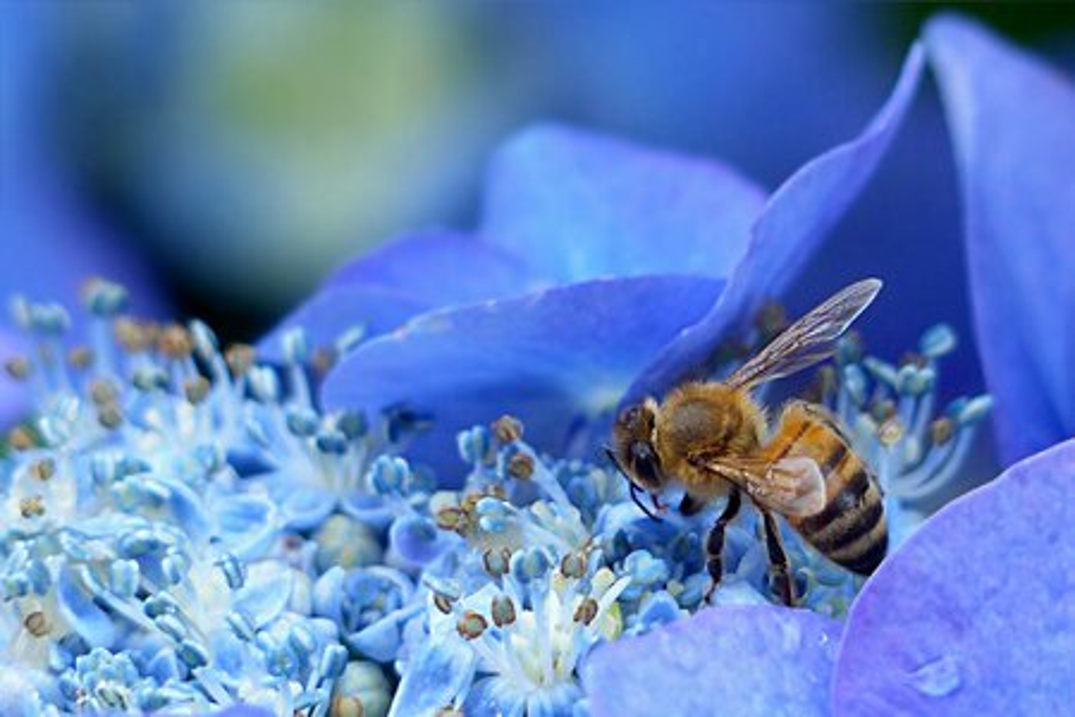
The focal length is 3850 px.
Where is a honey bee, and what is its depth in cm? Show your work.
Pixel: (763, 455)
Opposite edges: (634, 405), (882, 503)
Span in the image = √((882 − 634)² + (503 − 405)²) = 267 px
Real span ≈ 1.2 cm
Distance = focal length × real span / span in the image = 3850 × 1.2 / 267 = 17.3 cm
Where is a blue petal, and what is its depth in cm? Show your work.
Pixel: (519, 359)
Opposite edges: (328, 407), (715, 297)
Span in the image = √((715 − 328)² + (407 − 297)²) = 402 px
Real span ≈ 1.9 cm
Distance = focal length × real span / span in the image = 3850 × 1.9 / 402 = 18.2 cm
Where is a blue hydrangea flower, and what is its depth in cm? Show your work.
Pixel: (629, 297)
Opposite edges: (333, 407), (916, 82)
Span in the image = √((916 − 333)² + (407 − 82)²) = 667 px
Real span ≈ 3.3 cm
Distance = focal length × real span / span in the image = 3850 × 3.3 / 667 = 19.0 cm
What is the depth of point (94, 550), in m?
0.178
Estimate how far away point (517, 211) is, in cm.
21.5
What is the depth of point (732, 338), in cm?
19.0
